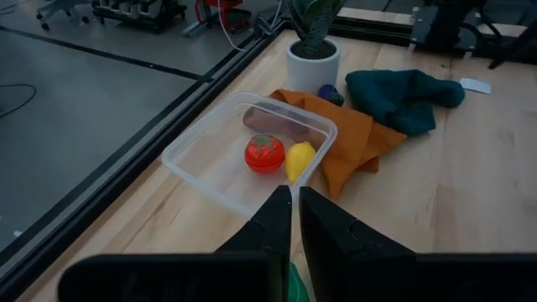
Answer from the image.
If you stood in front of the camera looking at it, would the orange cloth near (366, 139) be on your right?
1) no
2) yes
1
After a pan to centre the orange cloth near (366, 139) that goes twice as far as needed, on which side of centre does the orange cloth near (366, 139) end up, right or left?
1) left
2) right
1
